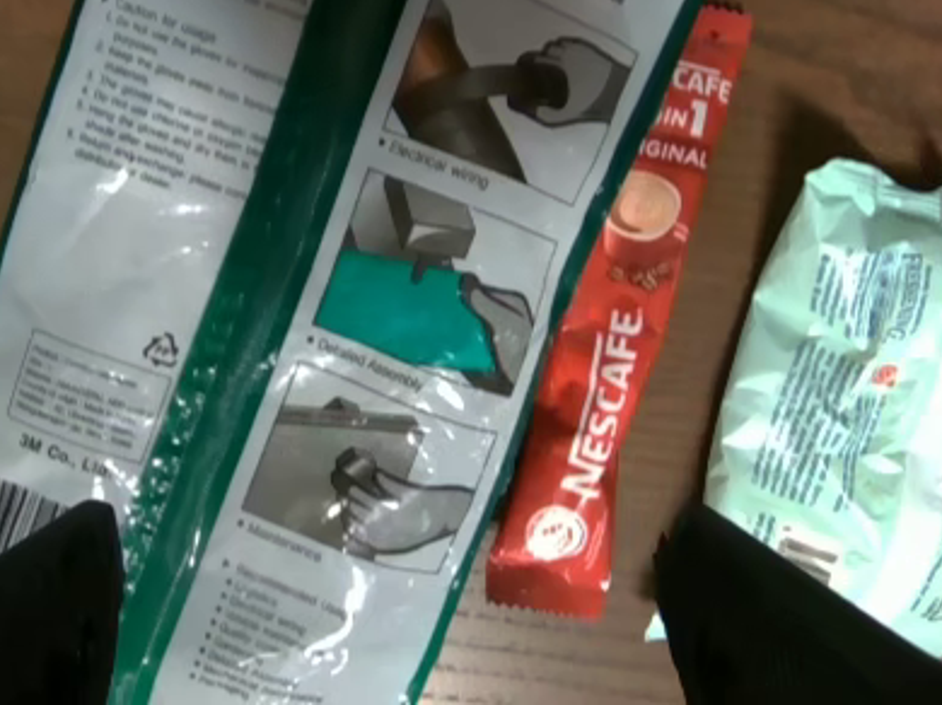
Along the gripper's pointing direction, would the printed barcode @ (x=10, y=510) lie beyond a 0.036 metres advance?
yes
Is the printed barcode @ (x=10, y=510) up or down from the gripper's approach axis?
down
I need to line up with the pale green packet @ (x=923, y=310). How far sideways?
0.126 metres right
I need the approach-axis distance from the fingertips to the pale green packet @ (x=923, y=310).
0.090 metres
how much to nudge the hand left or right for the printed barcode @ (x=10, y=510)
0.090 metres left
